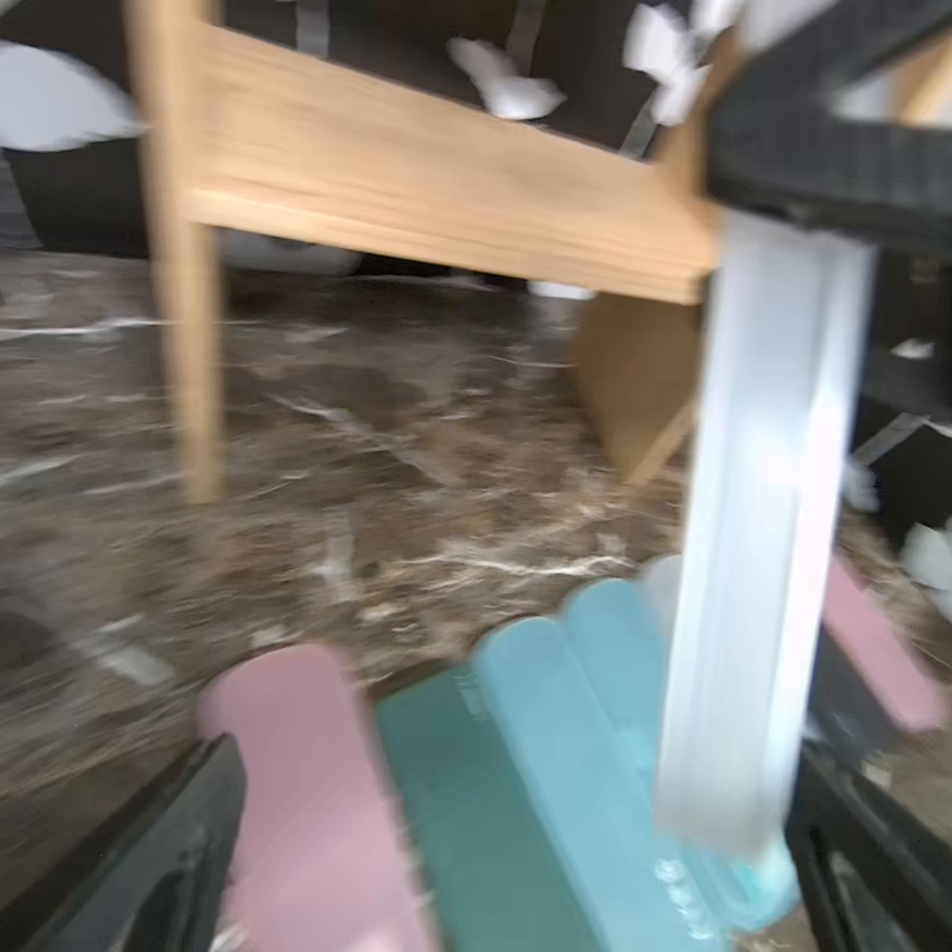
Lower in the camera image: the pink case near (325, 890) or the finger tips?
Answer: The pink case near (325, 890).
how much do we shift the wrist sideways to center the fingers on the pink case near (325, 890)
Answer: Left: 9.6 centimetres.
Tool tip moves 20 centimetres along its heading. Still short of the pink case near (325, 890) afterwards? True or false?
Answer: False.
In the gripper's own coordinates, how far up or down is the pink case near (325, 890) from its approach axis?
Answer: Down: 21.6 centimetres.
